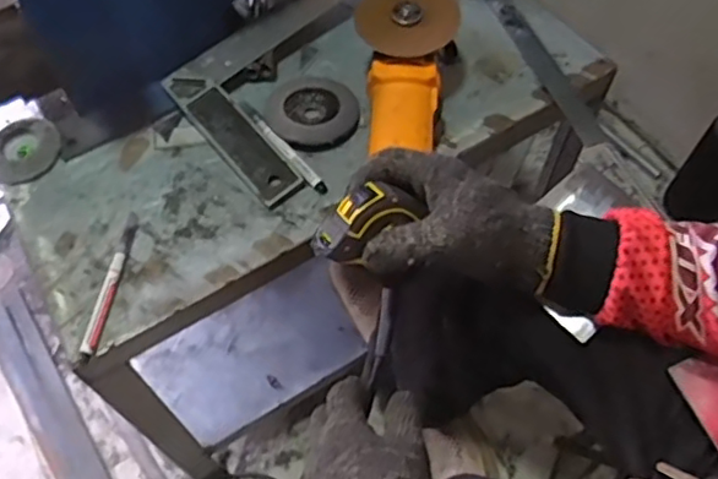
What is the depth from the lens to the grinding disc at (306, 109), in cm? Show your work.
Edges: (263, 113), (360, 113)
Real span parallel to the image plane ≈ 9.9 cm
Span in pixels = 360 − 263 = 97 px
Focal length ≈ 690 px
Distance from the camera = focal length × real span / span in pixels = 690 × 9.9 / 97 = 70.4 cm
